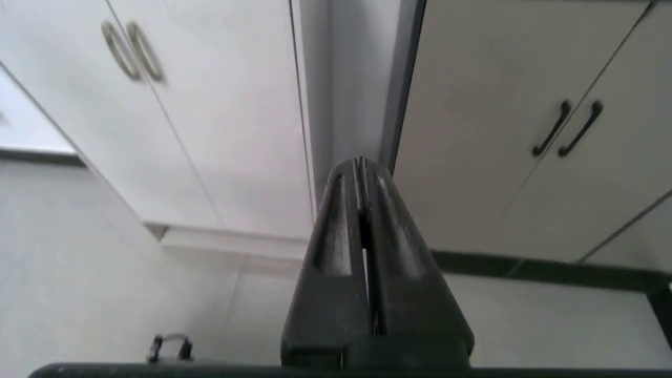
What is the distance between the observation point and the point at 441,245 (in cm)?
108.8
